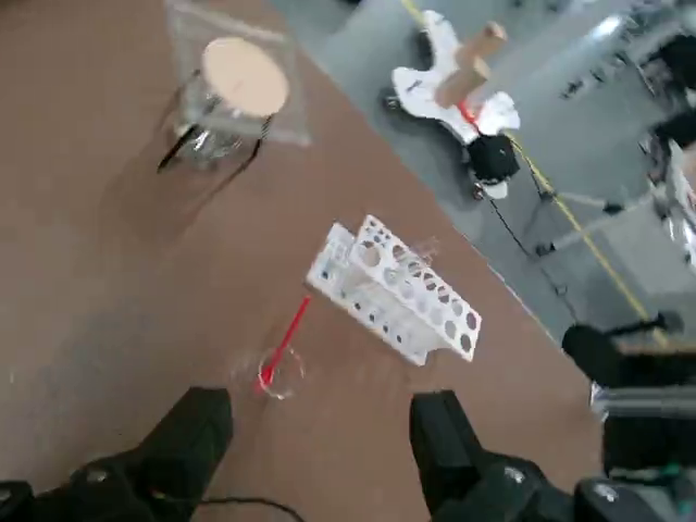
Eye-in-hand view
farther object (the round tan disc | the white tube rack) ... The white tube rack.
the red stick near (266, 374) depth estimate ... 46 cm.
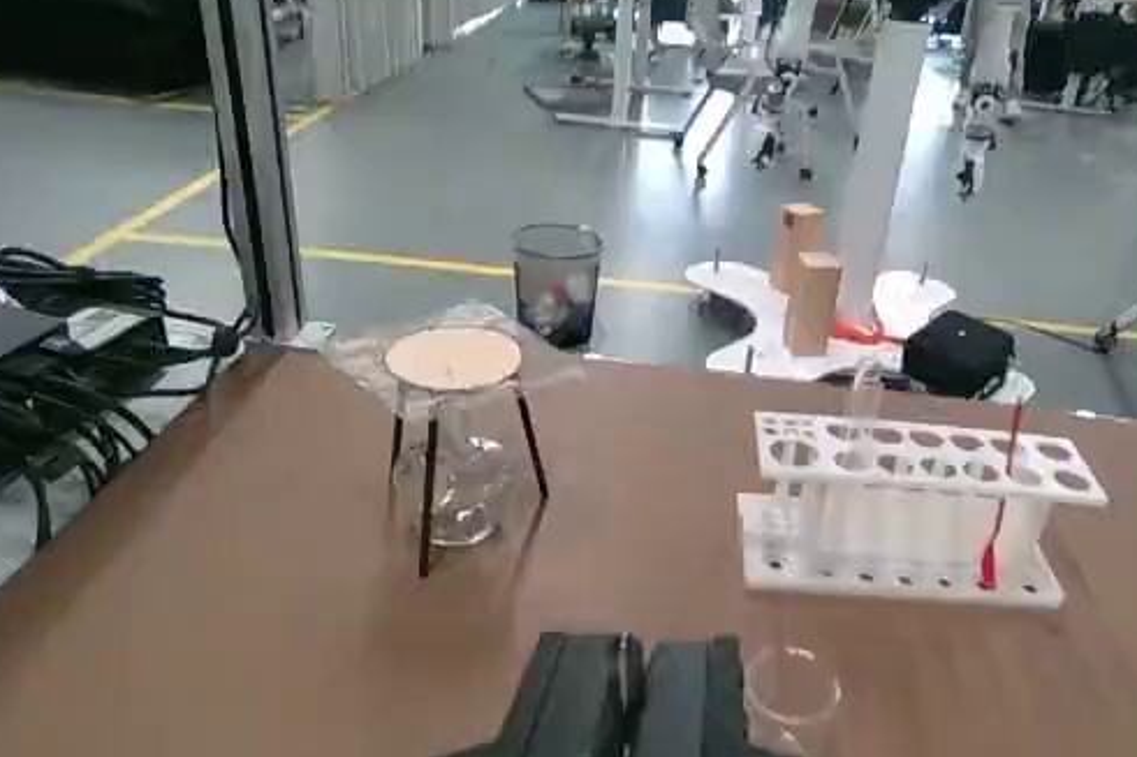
the white tube rack depth estimate ... 58 cm.
